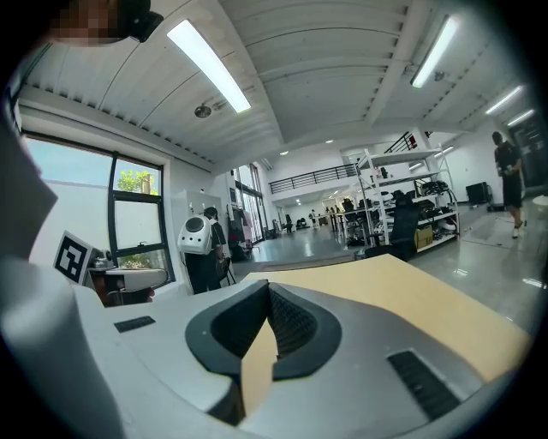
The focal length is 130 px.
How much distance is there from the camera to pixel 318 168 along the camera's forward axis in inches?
167.23

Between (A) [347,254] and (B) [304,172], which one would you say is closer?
(A) [347,254]

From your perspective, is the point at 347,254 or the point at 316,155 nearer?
the point at 347,254

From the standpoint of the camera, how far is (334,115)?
1901 millimetres

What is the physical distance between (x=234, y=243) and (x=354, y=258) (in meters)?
2.683

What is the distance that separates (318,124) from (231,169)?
2.145 meters

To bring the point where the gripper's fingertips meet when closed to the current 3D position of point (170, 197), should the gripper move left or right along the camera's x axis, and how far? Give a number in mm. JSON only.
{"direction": "left", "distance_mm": 1699}

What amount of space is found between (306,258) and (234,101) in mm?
2748

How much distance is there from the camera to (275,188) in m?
4.698

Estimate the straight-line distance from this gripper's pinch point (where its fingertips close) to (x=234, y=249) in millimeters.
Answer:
3271

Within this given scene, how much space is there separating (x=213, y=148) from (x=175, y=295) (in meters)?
2.836

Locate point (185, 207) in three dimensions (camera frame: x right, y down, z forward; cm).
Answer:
(-128.8, -18.1, 174.7)

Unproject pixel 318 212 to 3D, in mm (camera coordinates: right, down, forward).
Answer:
(1808, -290, 4703)

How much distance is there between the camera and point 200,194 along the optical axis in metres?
2.037

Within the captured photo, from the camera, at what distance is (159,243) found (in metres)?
1.839

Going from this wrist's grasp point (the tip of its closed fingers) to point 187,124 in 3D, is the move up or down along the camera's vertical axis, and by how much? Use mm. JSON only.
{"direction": "up", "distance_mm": 1553}

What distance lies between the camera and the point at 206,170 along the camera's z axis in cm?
281.2

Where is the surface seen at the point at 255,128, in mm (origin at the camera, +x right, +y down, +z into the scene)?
(-278, -1669, 2066)

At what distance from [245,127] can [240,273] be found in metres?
2.935

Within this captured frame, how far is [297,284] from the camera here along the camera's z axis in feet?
2.145

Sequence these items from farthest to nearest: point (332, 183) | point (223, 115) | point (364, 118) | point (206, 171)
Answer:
point (332, 183), point (206, 171), point (364, 118), point (223, 115)

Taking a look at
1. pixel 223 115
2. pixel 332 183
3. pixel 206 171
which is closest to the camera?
pixel 223 115

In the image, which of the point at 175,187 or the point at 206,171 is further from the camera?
the point at 206,171

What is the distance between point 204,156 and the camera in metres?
2.572

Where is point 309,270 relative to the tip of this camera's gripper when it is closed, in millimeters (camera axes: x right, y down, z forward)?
(260, 279, 693)

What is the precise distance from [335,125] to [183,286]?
420.8 cm

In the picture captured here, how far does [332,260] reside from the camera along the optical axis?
2.290m
